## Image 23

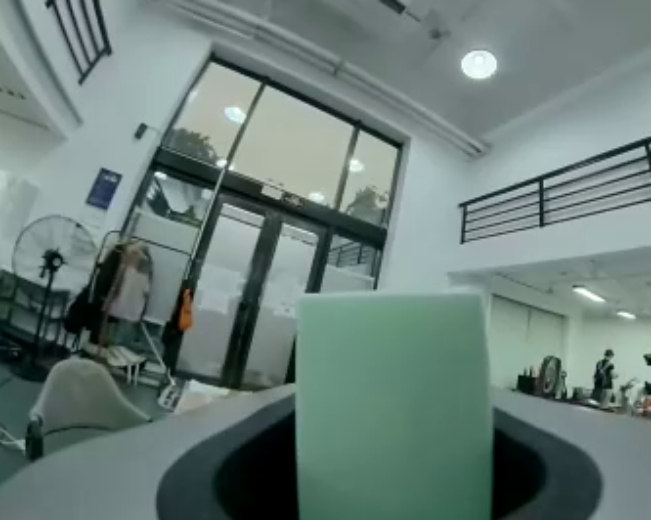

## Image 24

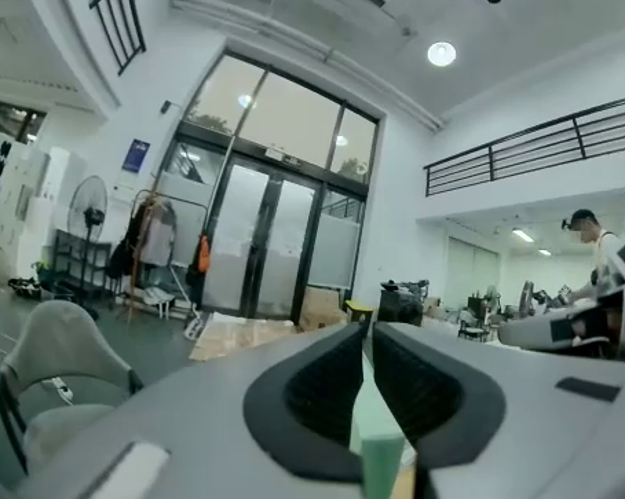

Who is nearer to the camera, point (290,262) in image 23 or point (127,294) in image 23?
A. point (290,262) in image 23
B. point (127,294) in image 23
B
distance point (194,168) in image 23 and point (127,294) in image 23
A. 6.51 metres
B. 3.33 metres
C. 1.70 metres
C
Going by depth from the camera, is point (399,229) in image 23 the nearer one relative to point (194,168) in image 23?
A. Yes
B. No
B
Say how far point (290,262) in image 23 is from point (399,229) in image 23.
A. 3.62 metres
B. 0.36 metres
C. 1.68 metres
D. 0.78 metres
C
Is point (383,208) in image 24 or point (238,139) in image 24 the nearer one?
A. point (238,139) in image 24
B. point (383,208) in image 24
A
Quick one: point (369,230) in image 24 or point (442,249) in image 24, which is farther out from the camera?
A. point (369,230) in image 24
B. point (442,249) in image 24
B
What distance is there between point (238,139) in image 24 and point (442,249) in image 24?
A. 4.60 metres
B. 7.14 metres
A
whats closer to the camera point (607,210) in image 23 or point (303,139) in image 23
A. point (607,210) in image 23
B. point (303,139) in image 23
A
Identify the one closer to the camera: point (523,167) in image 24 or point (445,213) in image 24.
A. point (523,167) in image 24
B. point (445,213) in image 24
A
